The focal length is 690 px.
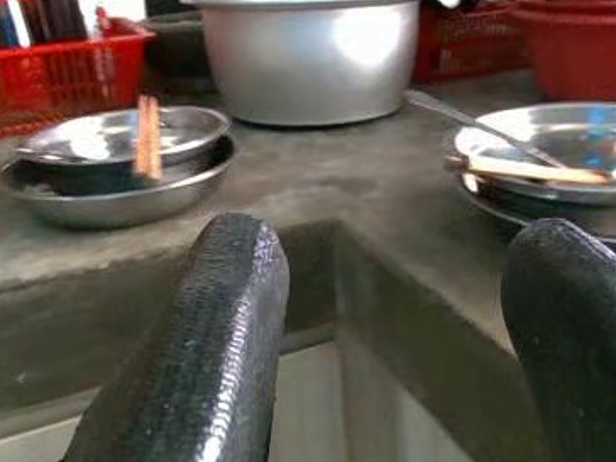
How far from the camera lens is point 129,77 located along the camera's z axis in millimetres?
683

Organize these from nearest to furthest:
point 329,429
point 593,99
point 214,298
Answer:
point 214,298 < point 329,429 < point 593,99

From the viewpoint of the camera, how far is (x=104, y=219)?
0.418 metres

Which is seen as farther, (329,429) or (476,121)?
(329,429)

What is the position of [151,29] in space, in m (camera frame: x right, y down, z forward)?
(-0.179, -0.230, 0.776)

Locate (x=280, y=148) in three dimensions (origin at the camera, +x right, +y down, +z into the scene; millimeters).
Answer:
(-23, -70, 573)

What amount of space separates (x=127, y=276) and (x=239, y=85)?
282 mm

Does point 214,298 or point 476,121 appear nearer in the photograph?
point 214,298

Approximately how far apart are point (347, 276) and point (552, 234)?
0.340m

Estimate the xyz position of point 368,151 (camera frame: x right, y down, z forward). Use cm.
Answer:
(4.8, -6.4, 54.7)

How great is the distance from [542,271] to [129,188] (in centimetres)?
36.4

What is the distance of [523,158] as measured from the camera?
0.406 meters

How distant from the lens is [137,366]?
0.219 ft

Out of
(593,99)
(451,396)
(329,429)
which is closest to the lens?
(451,396)

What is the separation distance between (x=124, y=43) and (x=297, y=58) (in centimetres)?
18.8

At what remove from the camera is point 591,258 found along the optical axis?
0.267ft

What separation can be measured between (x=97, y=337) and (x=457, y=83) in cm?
53.1

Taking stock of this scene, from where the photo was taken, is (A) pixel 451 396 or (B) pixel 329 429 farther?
(B) pixel 329 429

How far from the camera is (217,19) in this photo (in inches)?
23.39

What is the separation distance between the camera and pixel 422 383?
0.364 meters

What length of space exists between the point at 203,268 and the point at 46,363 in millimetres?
347

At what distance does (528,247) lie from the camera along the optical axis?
91mm

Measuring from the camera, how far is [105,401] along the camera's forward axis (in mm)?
65
